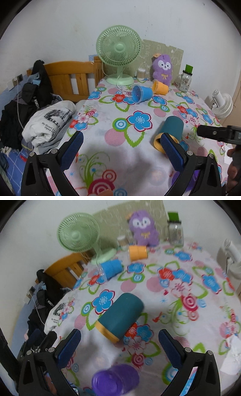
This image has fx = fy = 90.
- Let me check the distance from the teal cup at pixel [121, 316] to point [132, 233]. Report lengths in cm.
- 52.6 centimeters.
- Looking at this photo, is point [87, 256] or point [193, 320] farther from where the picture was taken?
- Point [87, 256].
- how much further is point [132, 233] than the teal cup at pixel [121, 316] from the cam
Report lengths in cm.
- 26.5 centimeters.
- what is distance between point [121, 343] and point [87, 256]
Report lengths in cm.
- 61.2 centimeters.
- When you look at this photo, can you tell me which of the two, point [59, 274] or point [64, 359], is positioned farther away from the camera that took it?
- Point [59, 274].
